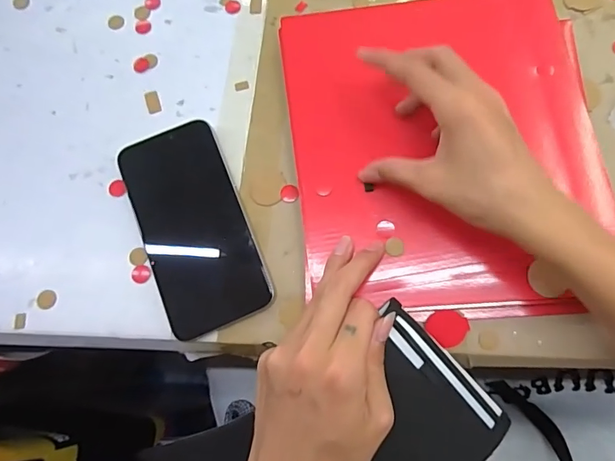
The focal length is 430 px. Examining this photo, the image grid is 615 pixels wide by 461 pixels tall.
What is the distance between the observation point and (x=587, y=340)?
275 millimetres

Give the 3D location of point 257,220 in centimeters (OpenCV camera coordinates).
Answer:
(-3.6, -0.9, 33.8)

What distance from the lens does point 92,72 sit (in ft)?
1.283

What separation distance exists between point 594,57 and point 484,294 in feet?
0.747

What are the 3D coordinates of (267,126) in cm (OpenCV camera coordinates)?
(-3.0, -8.5, 35.4)

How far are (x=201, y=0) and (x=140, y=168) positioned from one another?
16.7cm

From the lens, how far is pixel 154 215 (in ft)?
1.111

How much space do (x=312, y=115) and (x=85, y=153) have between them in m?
0.188

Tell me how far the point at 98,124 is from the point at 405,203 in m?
0.259

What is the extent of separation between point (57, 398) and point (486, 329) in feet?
3.301

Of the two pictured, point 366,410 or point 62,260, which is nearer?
point 366,410

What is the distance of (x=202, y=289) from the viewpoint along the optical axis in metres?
0.322

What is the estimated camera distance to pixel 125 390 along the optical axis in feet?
3.852

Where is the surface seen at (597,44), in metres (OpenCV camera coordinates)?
(0.248, -0.160, 0.325)

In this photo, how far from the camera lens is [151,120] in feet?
1.228

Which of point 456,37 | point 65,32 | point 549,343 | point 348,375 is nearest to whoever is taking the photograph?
point 348,375

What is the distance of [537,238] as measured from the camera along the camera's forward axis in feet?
0.725

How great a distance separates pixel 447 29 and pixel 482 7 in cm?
3.5

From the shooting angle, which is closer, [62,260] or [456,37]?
[456,37]

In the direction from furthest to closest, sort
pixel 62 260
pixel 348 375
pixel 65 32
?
pixel 65 32, pixel 62 260, pixel 348 375

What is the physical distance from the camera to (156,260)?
0.331 metres

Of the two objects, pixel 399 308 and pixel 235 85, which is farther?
pixel 235 85

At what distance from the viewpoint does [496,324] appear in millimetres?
292
